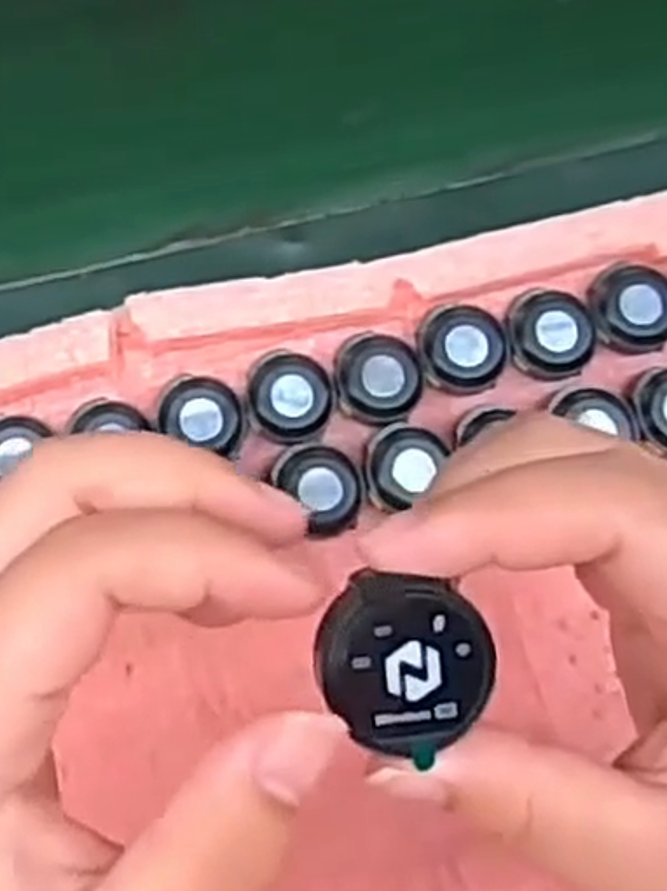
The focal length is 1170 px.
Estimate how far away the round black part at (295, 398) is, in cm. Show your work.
Opposite edges: (290, 353), (290, 443)
Actual size ≈ 3.0 cm
Size in the image = 443 - 353 = 90 px
Depth = focal length × actual size / size in the image = 1170 × 3.0 / 90 = 39.0 cm
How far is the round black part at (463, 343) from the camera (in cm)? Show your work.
Opposite edges: (420, 348), (508, 348)
Actual size ≈ 2.9 cm
Size in the image = 508 - 420 = 88 px
Depth = focal length × actual size / size in the image = 1170 × 2.9 / 88 = 38.6 cm
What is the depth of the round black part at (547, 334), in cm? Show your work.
Opposite edges: (509, 330), (596, 330)
Actual size ≈ 3.0 cm
Size in the image = 596 - 509 = 87 px
Depth = focal length × actual size / size in the image = 1170 × 3.0 / 87 = 40.3 cm
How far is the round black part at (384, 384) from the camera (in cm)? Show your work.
Opposite edges: (378, 334), (378, 424)
Actual size ≈ 3.0 cm
Size in the image = 424 - 334 = 90 px
Depth = focal length × actual size / size in the image = 1170 × 3.0 / 90 = 39.0 cm
